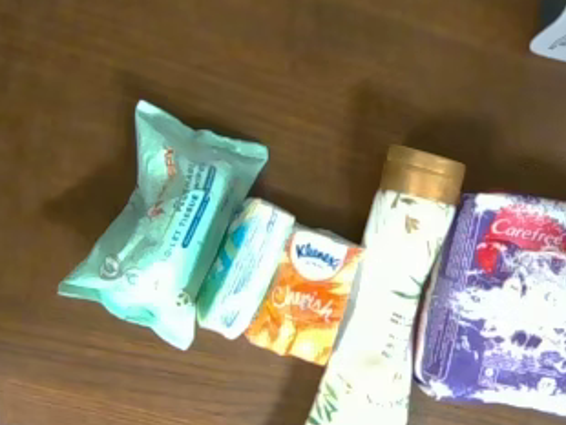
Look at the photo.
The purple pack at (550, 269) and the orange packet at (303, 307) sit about 14.2 cm from each other.
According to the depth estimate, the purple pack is 33.5 cm from the camera.
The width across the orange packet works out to 4.5 cm.
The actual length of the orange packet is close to 7.4 cm.
